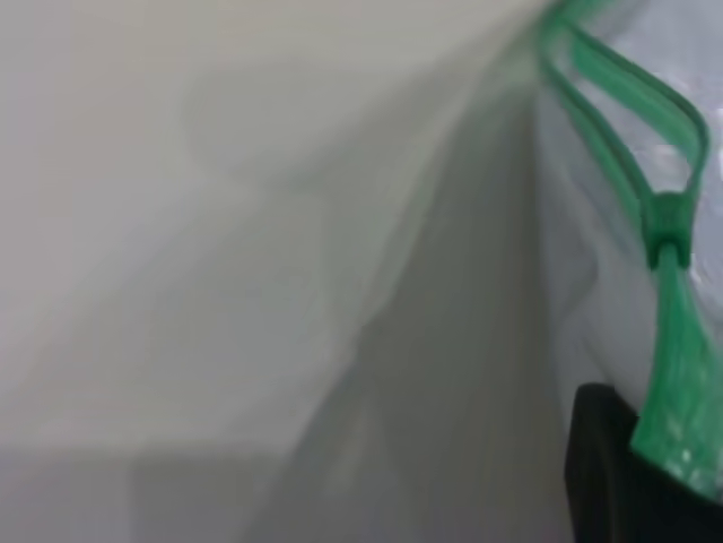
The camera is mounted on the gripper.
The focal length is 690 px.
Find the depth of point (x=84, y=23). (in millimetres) 131 mm.
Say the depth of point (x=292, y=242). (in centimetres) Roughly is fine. 14 cm.
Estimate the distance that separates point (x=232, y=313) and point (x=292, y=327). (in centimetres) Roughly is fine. 1 cm.
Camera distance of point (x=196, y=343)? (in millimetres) 123 mm.
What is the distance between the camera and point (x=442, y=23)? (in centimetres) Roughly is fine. 17 cm.
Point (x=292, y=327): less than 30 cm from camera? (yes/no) Yes.
